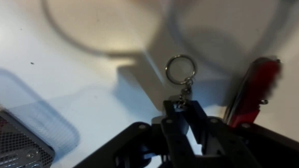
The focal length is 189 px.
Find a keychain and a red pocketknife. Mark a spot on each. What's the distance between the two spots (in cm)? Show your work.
Keychain: at (187, 87), depth ≈ 16.7 cm
Red pocketknife: at (256, 89), depth ≈ 16.0 cm
Offset in the image plane ≈ 5.7 cm
Depth offset = 16.7 - 16.0 = 0.7 cm
Straight-line distance = √(offset in the image plane² + depth offset²) = √(5.7² + 0.7²) = 5.7 cm
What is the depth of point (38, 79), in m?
0.162
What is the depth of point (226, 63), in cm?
16.0
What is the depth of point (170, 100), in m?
0.165
